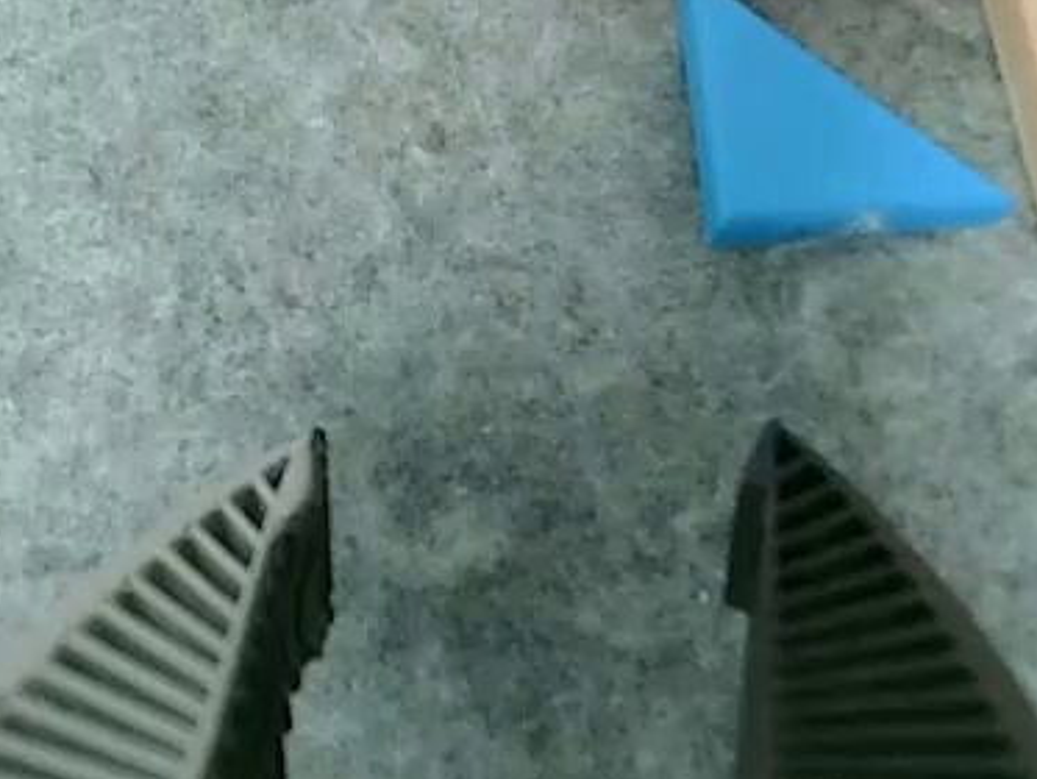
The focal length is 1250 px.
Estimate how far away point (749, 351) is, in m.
0.151
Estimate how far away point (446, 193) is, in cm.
15.6
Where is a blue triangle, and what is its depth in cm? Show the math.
Location: (802, 154)
Edge pixels: (736, 247), (852, 84)
Size in the image = √((852 − 736)² + (247 − 84)²) = 200 px
True size ≈ 2.4 cm
Distance from the camera = focal length × true size ÷ size in the image = 1250 × 2.4 ÷ 200 = 15.0 cm
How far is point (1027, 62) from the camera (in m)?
0.152
